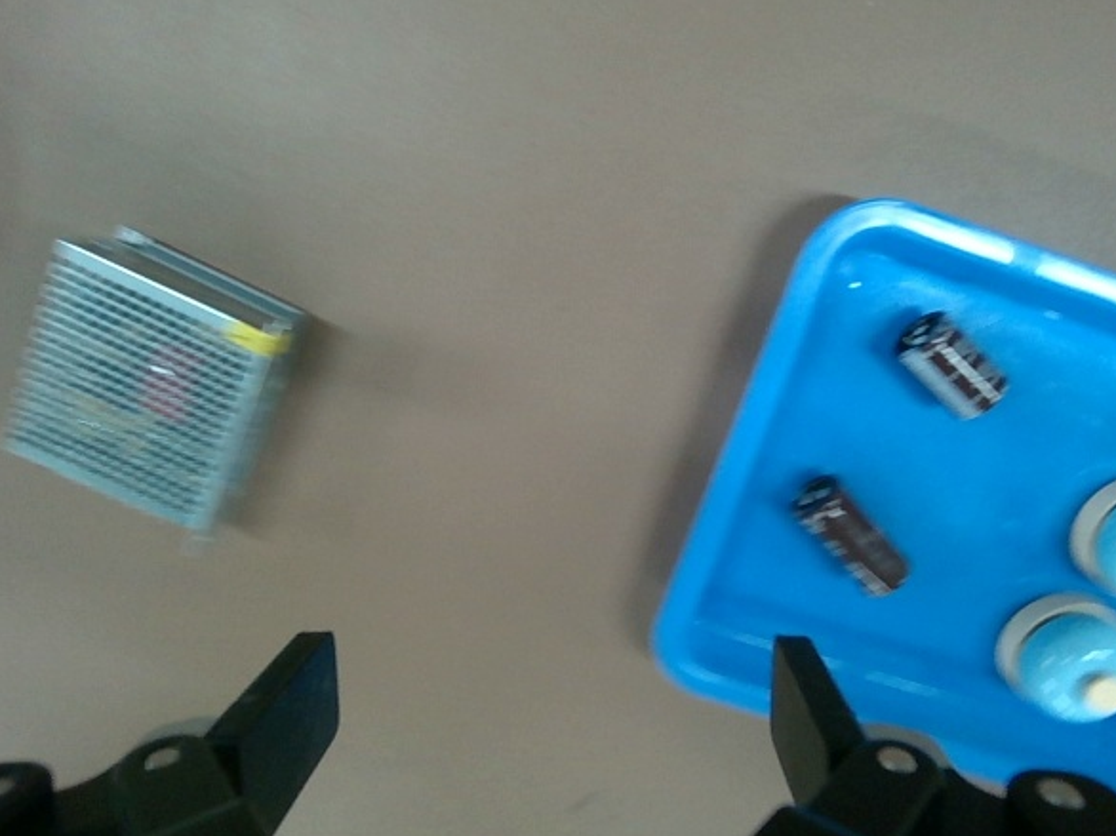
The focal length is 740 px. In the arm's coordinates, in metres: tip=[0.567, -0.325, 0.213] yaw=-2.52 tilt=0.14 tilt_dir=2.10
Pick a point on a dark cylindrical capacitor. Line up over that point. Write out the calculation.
Dark cylindrical capacitor: pixel (943, 358)
Where the gripper would land: (585, 420)
Gap right in the image ≈ 0.165 m
Gap up in the image ≈ 0.035 m
Image right, in the arm's axes = (cos(yaw), sin(yaw)) = (cos(-2.52), sin(-2.52)) = (-0.813, -0.582)
Image up, in the arm's axes = (-sin(yaw), cos(yaw)) = (0.582, -0.813)
Move = gap right × image right + gap up × image up = 0.165 × (-0.813, -0.582) + 0.035 × (0.582, -0.813) = (-0.114, -0.124) m
New position = tip + move = (0.567, -0.325) + (-0.114, -0.124) = (0.453, -0.449) m
Length of the move = √((-0.114)² + (-0.124)²) = 0.168 m
Lined up already (within 0.02 m)? 0.168 ≥ 0.02, so no
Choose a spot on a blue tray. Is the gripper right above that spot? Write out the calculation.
Blue tray: pixel (1099, 351)
Where the gripper would land: (585, 420)
Gap right in the image ≈ 0.256 m
Gap up in the image ≈ 0.032 m
Image right, in the arm's axes = (cos(yaw), sin(yaw)) = (cos(-2.52), sin(-2.52)) = (-0.813, -0.582)
Image up, in the arm's axes = (-sin(yaw), cos(yaw)) = (0.582, -0.813)
Move = gap right × image right + gap up × image up = 0.256 × (-0.813, -0.582) + 0.032 × (0.582, -0.813) = (-0.190, -0.175) m
New position = tip + move = (0.567, -0.325) + (-0.190, -0.175) = (0.377, -0.500) m
Length of the move = √((-0.190)² + (-0.175)²) = 0.258 m
Lined up (within 0.02 m)? 0.258 ≥ 0.02, so no
